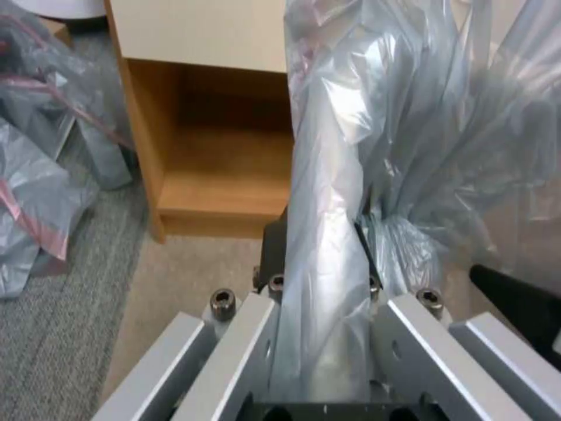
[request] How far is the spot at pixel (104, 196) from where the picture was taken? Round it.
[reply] Its depth is about 0.57 m.
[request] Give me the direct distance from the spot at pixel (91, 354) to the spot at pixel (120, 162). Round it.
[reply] Just about 0.28 m.
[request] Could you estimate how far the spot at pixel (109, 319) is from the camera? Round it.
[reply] Somewhere near 0.45 m.
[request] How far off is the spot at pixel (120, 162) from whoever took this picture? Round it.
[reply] 0.57 m or so.
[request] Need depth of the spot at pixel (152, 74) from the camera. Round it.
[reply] I'd say 0.43 m.
